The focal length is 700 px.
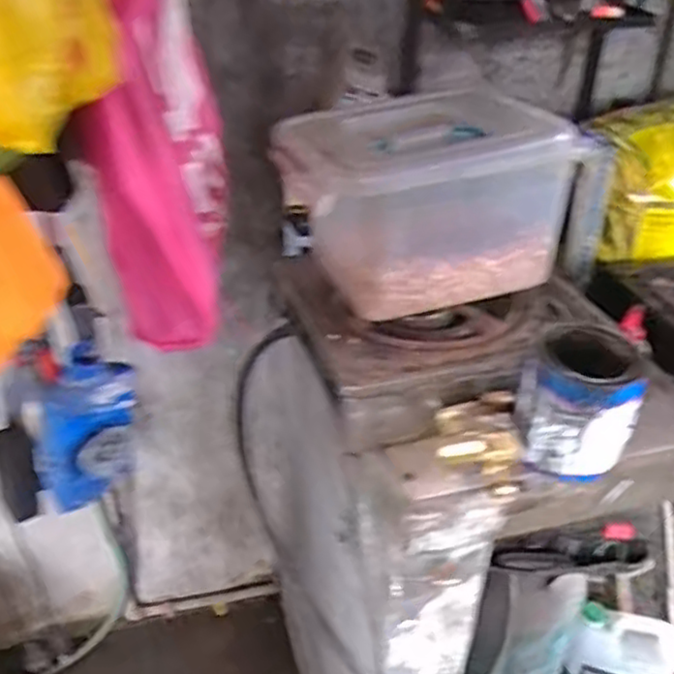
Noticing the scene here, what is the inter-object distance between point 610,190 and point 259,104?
0.505m

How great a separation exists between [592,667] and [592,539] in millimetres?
411

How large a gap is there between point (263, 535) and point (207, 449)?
0.285 m

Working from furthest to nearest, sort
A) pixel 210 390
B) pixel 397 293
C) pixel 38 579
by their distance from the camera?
pixel 38 579 → pixel 210 390 → pixel 397 293

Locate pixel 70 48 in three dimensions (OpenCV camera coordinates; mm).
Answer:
(-165, -179, 435)

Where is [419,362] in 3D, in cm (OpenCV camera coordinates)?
(8.4, 2.6, 71.3)

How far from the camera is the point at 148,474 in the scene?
1.299m

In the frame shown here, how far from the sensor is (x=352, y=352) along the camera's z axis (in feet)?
2.385

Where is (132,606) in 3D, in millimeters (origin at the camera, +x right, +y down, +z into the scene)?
(-427, 562, 1460)

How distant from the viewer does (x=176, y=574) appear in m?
1.459

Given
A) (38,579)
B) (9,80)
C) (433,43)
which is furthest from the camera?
(38,579)

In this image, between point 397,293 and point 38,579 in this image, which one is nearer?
point 397,293

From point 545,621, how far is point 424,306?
689 millimetres

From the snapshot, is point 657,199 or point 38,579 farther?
point 38,579

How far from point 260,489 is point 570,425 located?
875 mm

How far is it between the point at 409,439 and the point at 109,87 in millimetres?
434

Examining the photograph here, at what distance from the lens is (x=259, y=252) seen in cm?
110.3

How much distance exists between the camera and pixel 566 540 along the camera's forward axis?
101.5 cm

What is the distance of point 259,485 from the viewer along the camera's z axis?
141.1 centimetres

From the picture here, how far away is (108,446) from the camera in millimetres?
647

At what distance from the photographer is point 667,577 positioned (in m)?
1.491

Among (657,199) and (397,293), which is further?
(657,199)

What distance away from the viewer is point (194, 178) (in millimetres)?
663
